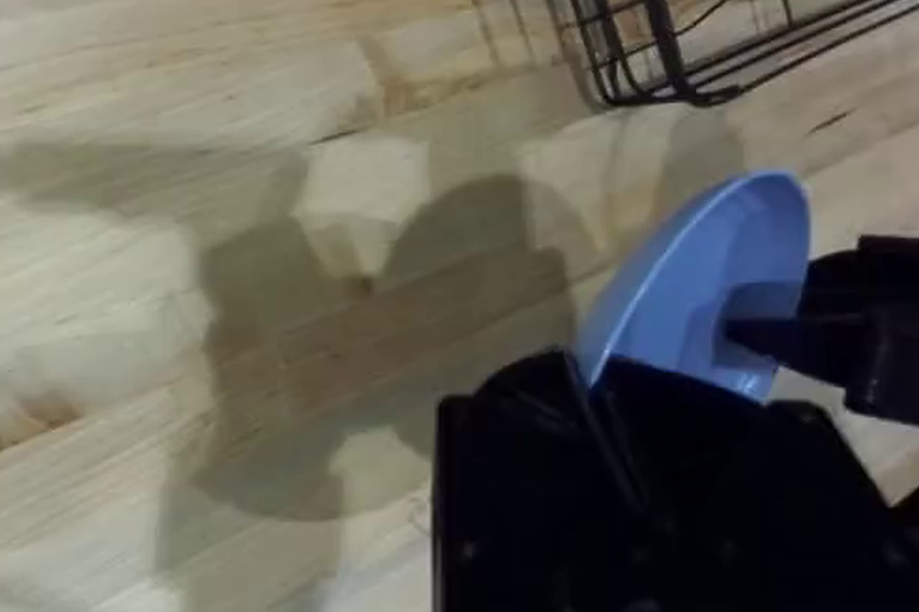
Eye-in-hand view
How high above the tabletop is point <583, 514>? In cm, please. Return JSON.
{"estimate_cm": 29.0}
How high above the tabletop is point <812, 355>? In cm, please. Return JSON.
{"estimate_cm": 18.3}
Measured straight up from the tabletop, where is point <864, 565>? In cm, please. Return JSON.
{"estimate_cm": 31.6}
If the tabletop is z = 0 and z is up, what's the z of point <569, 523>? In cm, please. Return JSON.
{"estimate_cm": 29.0}
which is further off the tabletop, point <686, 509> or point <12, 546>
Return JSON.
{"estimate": "point <686, 509>"}
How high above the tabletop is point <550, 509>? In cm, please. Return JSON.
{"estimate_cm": 28.6}
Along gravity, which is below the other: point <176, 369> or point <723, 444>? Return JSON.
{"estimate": "point <176, 369>"}
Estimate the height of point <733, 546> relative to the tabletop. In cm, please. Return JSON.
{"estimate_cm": 30.5}
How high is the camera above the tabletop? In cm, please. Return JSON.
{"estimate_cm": 37.3}
